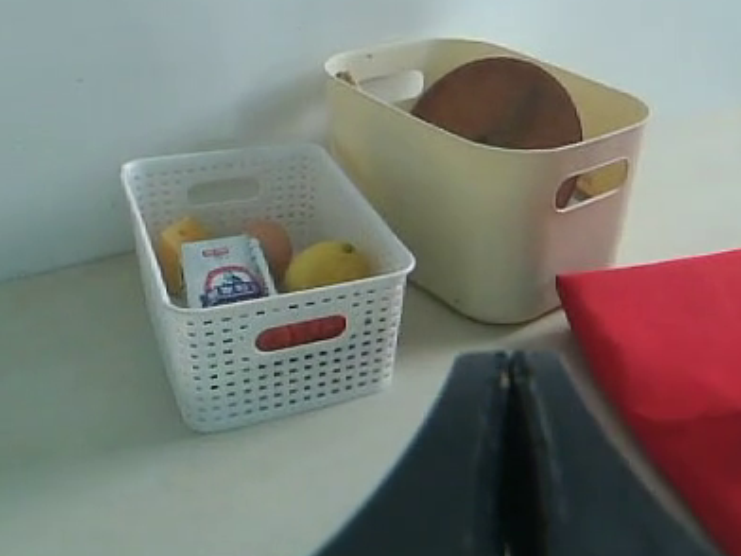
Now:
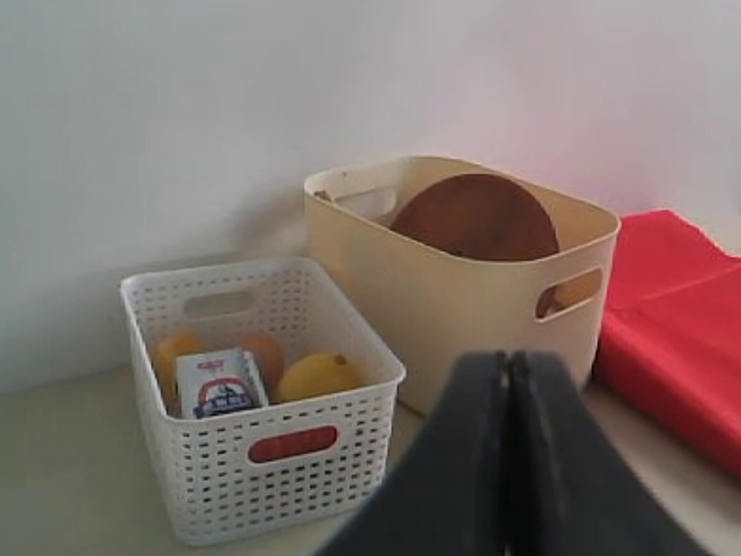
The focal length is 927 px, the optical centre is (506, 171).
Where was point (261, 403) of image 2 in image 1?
[268, 291]
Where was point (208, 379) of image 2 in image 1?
[214, 266]
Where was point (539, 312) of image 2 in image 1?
[560, 202]
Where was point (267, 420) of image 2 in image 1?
[273, 309]
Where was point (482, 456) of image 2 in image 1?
on the gripper
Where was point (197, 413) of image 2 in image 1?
[203, 301]
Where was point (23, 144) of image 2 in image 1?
[11, 18]
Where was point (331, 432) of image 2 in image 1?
[339, 321]
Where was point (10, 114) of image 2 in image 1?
out of view
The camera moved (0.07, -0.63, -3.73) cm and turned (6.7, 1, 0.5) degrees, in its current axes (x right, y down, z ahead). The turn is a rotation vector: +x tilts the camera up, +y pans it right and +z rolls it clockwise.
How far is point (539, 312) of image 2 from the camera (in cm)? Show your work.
Same point in image 1: (560, 202)
Lens distortion: small
Corrected for the turn = (560, 202) rotated by (-6.7, -1, -0.5) degrees = (545, 311)
Disparity in x = 545 − 539 = 6 px, too small to triangulate
Depth by eye ≈ 67.9 cm
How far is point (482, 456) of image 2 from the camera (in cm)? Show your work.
Same point in image 1: it moves with the camera, so can't triangulate
Depth by eye ≈ 8.9 cm
